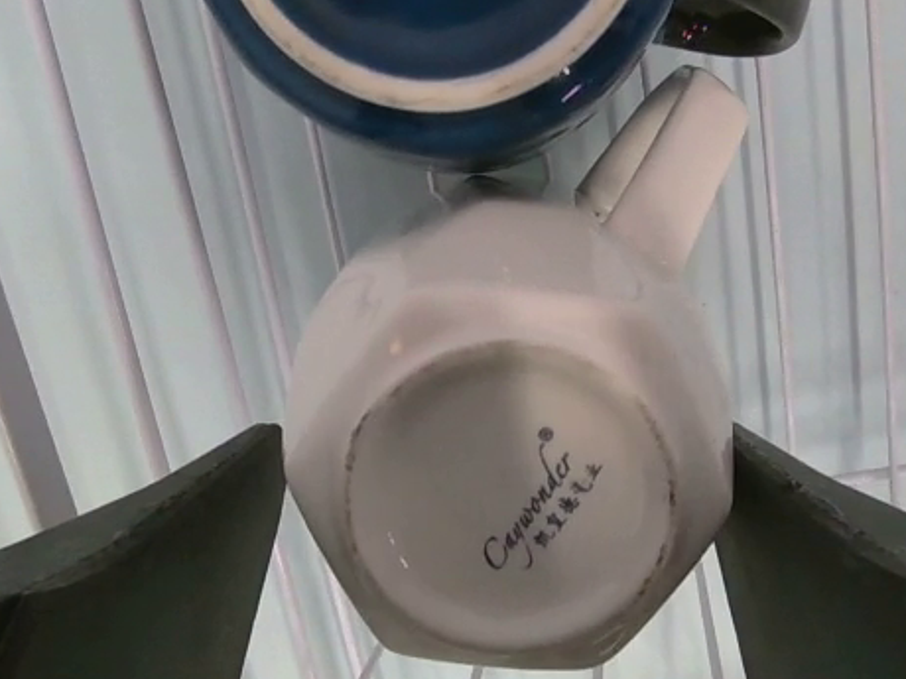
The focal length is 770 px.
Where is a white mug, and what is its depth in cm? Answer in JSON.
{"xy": [509, 420], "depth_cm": 10.5}
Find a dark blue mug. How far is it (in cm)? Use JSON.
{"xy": [448, 16], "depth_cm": 11.8}
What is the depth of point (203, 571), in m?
0.11
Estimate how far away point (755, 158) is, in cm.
22.5
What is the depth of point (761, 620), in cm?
11.7
